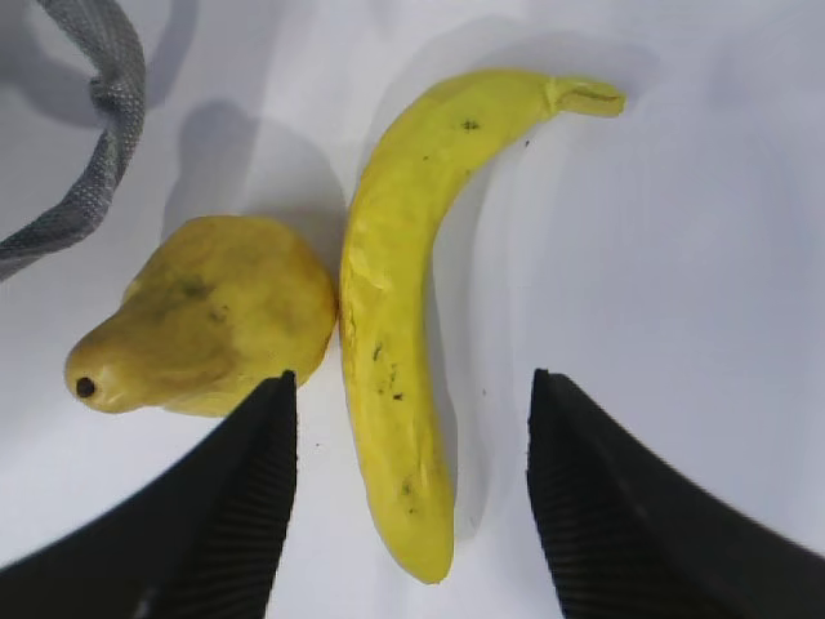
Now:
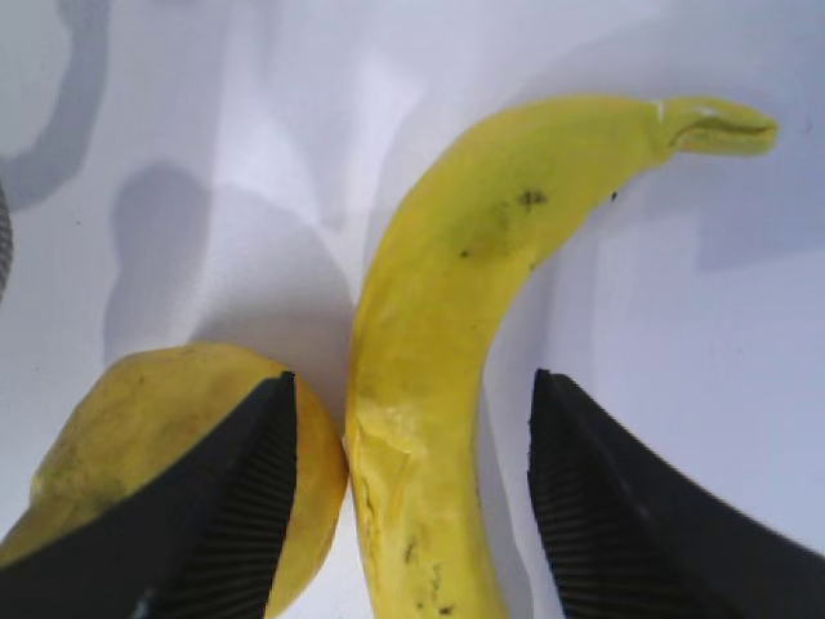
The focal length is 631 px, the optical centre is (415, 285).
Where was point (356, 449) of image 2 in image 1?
[347, 283]
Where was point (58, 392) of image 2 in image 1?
[128, 257]
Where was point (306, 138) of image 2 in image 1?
[324, 89]
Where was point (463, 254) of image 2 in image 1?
[425, 158]
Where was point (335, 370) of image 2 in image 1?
[329, 252]
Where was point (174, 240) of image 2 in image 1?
[226, 153]
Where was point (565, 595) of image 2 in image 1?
on the gripper
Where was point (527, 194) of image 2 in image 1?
[467, 122]
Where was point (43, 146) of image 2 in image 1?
[140, 81]
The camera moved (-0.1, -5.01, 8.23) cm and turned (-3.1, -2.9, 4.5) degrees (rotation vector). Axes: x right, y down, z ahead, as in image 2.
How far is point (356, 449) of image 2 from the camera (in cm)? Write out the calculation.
Same point in image 1: (347, 283)
Lens distortion: small
Corrected for the turn = (347, 283) rotated by (3.1, 2.9, -4.5) degrees = (378, 253)
Parallax in y = 253 − 449 = -196 px
Pixels from centre = 253 − 285 = -32 px
Depth = (focal length × move down − pixels from centre × move ahead) ÷ parallax = (631 × (-5.01) − (-32) × 8.23) ÷ (-196) = (-3161.31 − (-263.36)) ÷ (-196) = -2897.95 ÷ (-196) = 14.8 cm
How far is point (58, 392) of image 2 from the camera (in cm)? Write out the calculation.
Same point in image 1: (128, 257)
Lens distortion: small
Corrected for the turn = (128, 257) rotated by (3.1, 2.9, -4.5) degrees = (162, 245)
Parallax in y = 245 − 392 = -147 px
Pixels from centre = 245 − 285 = -40 px
Depth = (focal length × move down − pixels from centre × move ahead) ÷ parallax = (631 × (-5.01) − (-40) × 8.23) ÷ (-147) = (-3161.31 − (-329.2)) ÷ (-147) = -2832.11 ÷ (-147) = 19.3 cm
